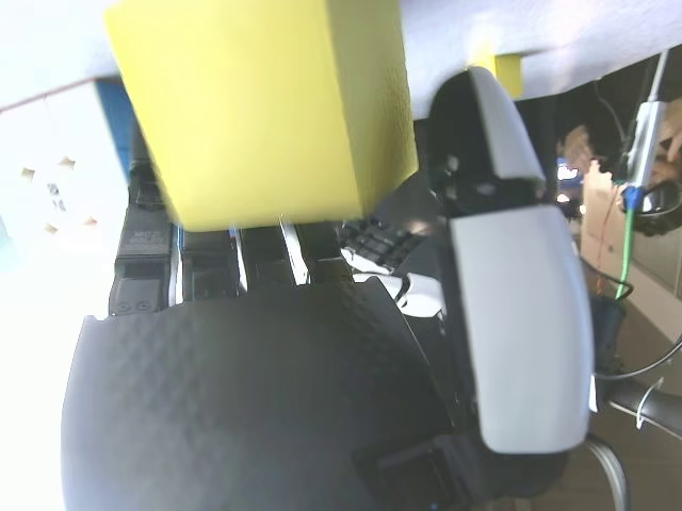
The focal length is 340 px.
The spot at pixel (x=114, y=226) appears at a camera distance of 17.4 cm.
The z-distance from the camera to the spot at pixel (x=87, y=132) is 16.1 cm.
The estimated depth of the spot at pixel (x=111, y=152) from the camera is 16.3 cm.
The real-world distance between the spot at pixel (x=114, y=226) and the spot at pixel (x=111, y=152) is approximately 3.7 cm.
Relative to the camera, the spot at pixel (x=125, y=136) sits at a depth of 16.7 cm.
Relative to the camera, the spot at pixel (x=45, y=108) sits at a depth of 15.9 cm.
